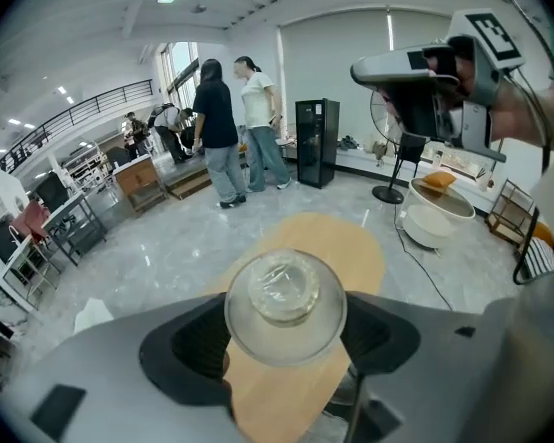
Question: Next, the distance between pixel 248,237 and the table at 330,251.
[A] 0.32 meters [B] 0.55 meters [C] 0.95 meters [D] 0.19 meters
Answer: C

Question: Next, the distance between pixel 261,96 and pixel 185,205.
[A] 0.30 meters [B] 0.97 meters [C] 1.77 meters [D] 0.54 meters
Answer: C

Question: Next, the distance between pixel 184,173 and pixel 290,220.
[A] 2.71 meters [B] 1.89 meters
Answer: A

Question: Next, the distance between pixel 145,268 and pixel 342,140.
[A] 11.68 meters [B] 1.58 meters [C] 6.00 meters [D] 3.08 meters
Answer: D

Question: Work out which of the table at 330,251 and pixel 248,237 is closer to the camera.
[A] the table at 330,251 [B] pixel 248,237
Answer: A

